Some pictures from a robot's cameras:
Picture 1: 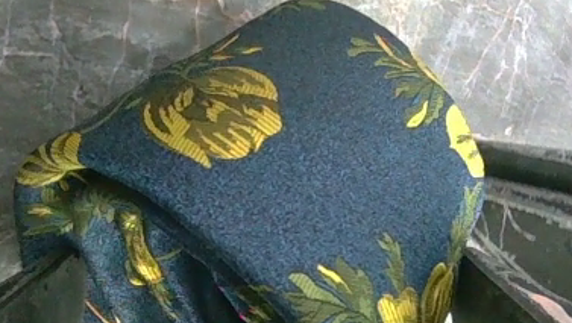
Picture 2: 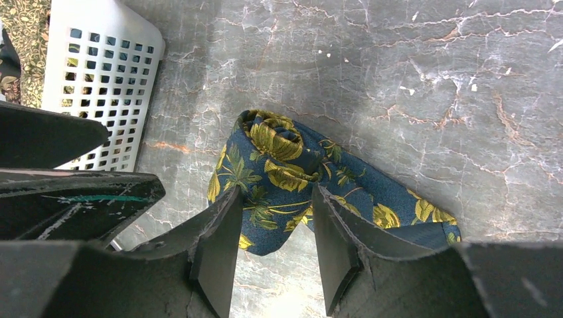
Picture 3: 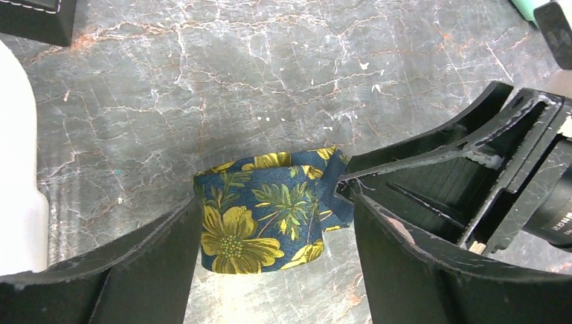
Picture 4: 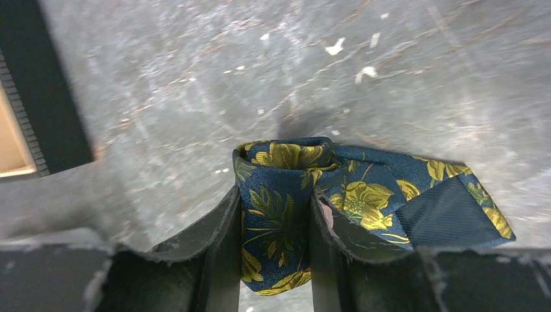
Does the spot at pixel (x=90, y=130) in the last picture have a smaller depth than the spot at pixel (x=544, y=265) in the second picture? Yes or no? no
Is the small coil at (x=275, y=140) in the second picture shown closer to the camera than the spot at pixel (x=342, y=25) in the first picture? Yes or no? no
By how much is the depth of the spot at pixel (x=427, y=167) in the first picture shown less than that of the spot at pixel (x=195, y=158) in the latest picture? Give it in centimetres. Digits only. 10.4
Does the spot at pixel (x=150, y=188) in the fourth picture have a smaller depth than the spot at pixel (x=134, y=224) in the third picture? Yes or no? no
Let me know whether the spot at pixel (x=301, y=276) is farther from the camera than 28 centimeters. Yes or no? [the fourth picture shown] no
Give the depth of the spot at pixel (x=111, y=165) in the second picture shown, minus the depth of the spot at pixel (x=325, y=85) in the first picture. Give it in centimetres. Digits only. 16.5
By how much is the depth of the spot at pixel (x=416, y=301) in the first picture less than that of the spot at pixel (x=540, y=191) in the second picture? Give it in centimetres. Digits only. 3.0
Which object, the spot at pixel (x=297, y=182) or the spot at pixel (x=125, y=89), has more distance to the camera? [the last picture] spot at pixel (x=125, y=89)
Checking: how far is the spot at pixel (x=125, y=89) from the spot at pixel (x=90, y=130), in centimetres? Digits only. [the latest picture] 6.3
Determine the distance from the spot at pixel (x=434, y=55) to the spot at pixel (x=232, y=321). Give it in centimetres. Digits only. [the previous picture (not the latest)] 33.6
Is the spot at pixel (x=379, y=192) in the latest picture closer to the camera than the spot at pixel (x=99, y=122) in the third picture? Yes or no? yes
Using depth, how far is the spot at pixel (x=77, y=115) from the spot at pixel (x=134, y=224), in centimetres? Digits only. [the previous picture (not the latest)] 7.8
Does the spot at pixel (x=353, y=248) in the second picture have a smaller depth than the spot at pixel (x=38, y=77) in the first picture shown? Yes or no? yes
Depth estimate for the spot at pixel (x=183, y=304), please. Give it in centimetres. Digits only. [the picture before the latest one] 11.6
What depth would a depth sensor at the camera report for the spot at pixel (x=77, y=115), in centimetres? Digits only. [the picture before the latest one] 19.7
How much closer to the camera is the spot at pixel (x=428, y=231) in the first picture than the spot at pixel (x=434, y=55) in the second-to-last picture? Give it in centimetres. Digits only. 24.0
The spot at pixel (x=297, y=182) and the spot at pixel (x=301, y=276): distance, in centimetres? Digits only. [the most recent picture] 4.8
